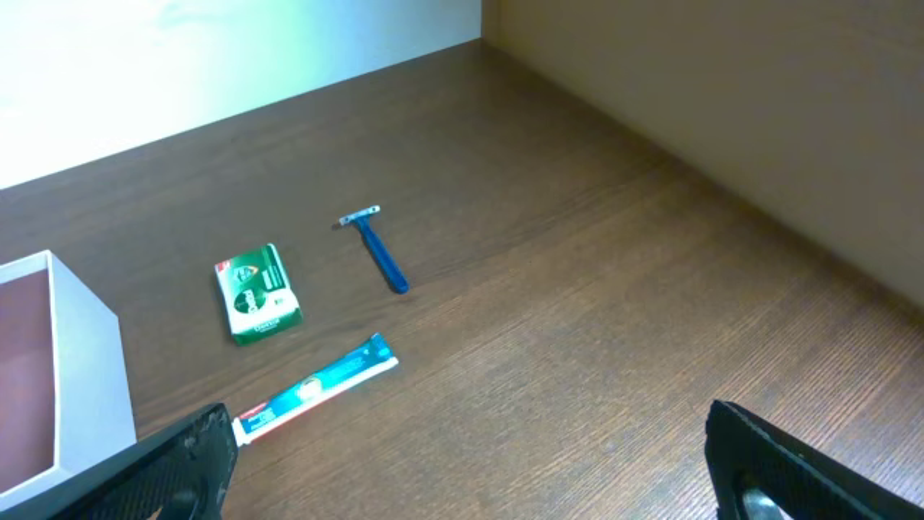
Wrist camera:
[INFO] L/R of the blue razor at [357, 217] w.r.t. gripper: left
[INFO] measured fingertip distance to the green packet: 0.350m
[INFO] sideways offset of the toothpaste tube at [370, 360] from fingertips: left: 0.073m
[INFO] depth reading for the toothpaste tube at [370, 360]: 0.384m
